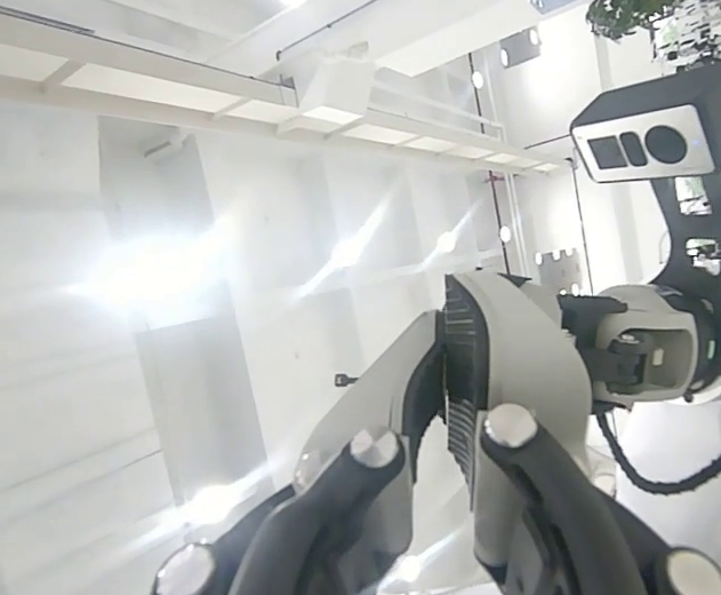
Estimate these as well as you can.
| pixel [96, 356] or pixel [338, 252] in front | pixel [96, 356] |
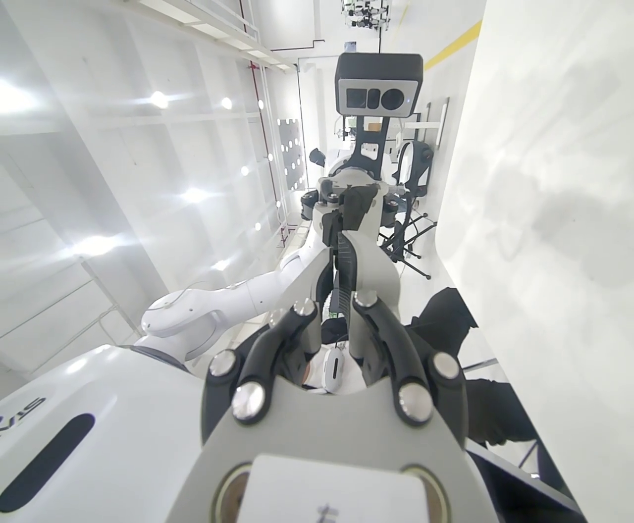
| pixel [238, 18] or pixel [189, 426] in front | pixel [189, 426] |
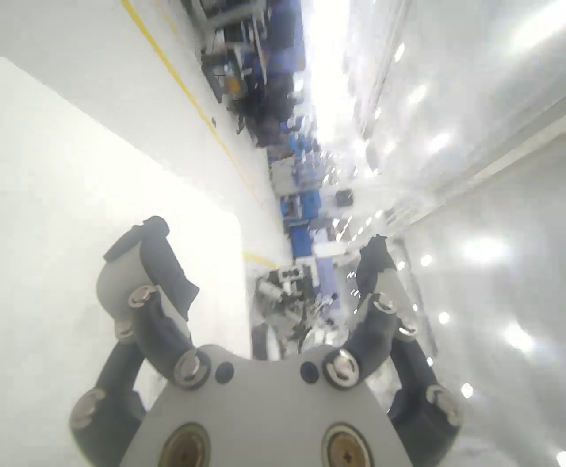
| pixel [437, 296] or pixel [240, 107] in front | pixel [240, 107] |
